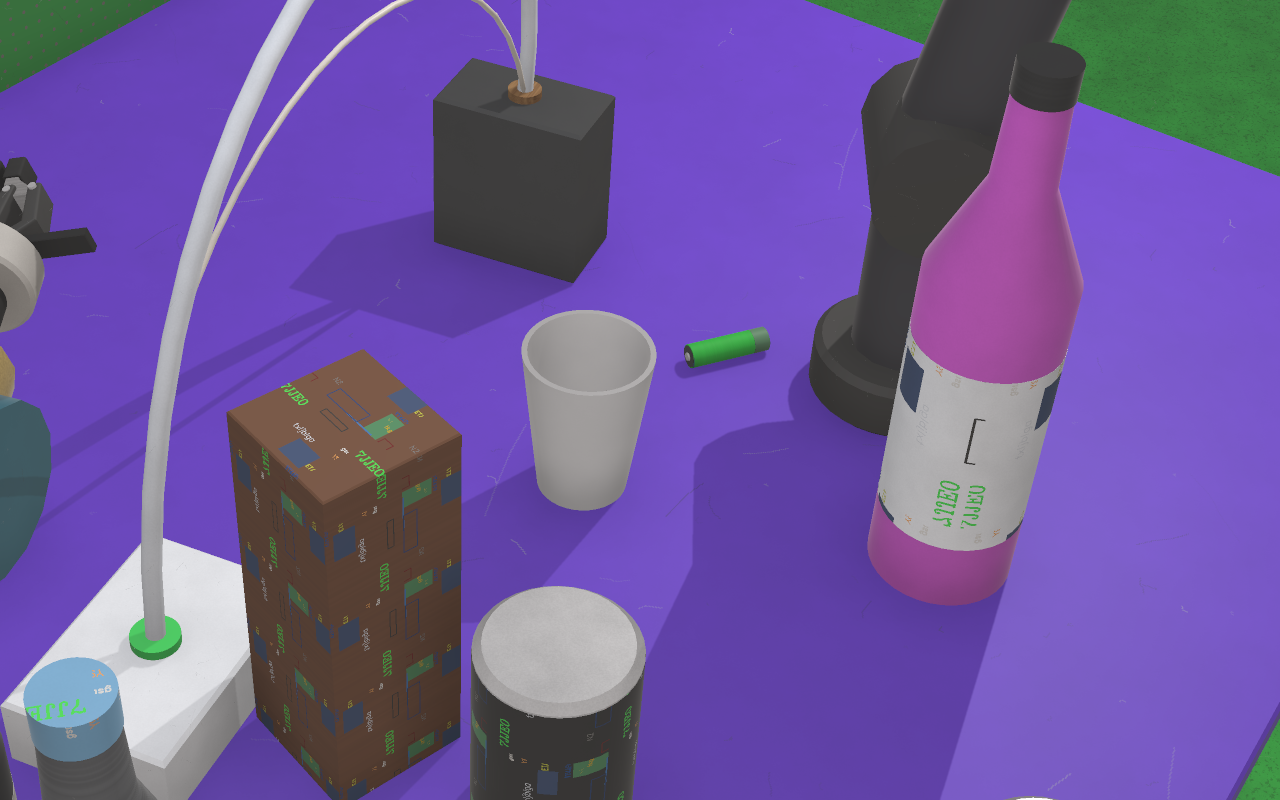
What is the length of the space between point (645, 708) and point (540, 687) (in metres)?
0.15

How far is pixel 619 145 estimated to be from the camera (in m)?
1.32

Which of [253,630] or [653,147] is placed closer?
[253,630]

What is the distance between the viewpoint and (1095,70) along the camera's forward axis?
265.6 cm

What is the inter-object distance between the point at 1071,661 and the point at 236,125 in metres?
0.49

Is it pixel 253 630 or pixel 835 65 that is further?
pixel 835 65

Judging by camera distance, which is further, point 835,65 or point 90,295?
point 835,65

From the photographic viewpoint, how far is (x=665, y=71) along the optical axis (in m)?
1.40

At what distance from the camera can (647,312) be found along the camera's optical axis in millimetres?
1183

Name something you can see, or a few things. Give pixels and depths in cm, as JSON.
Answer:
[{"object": "can", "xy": [555, 698], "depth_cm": 80.7}, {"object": "battery", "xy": [726, 347], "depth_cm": 114.3}]

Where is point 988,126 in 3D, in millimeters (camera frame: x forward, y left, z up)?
(996, -177, 139)

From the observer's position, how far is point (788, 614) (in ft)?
3.29

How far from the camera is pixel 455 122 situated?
3.797ft

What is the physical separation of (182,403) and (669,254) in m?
0.32

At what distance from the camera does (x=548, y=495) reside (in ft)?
3.45

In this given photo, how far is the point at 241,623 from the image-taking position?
0.92 m

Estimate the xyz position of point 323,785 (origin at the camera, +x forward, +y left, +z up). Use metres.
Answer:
(0.896, 0.144, -0.176)

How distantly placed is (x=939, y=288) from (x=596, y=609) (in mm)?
219
